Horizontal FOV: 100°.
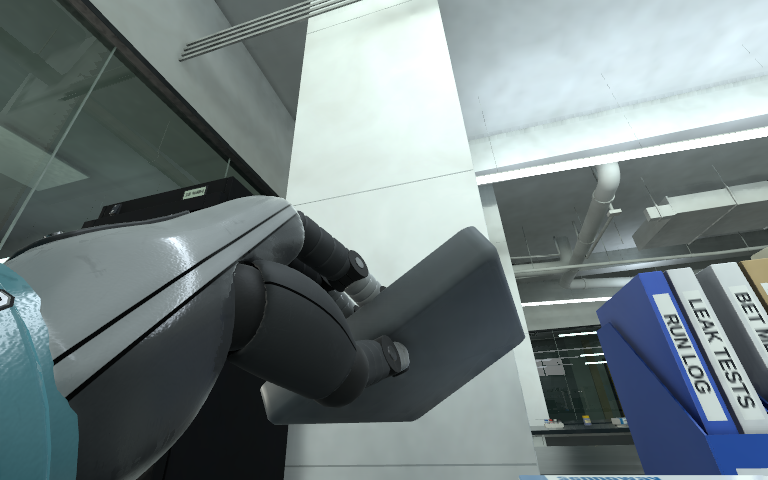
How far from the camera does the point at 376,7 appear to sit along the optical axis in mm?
1794

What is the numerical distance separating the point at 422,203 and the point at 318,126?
66.9 centimetres

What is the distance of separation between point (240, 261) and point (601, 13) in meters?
3.878

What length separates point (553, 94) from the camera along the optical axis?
353.3 cm

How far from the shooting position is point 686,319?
455 mm

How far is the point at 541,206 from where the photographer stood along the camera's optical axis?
18.045 feet

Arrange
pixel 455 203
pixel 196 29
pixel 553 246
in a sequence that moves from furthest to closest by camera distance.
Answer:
pixel 553 246
pixel 196 29
pixel 455 203

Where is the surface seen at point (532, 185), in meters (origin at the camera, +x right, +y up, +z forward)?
(2.267, 0.832, 4.969)

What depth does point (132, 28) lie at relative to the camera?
1838 mm

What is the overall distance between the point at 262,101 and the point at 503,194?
3.721 meters

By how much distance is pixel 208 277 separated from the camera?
6.9 cm

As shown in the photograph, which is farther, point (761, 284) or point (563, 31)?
point (563, 31)

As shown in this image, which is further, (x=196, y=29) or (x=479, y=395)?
(x=196, y=29)

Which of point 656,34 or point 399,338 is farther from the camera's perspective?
point 656,34

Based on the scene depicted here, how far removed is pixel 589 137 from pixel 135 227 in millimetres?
4438

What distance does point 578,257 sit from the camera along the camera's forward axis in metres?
5.730

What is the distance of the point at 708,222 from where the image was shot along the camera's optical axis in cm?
482.8

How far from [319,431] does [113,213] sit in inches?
30.79

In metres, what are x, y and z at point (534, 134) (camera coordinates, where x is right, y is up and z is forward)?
(1.787, 1.253, 3.866)

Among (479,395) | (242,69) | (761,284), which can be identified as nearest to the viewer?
(761,284)

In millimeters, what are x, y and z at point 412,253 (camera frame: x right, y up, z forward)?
(93, -44, 1063)

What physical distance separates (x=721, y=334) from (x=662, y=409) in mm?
132

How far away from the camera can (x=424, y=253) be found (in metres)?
1.051
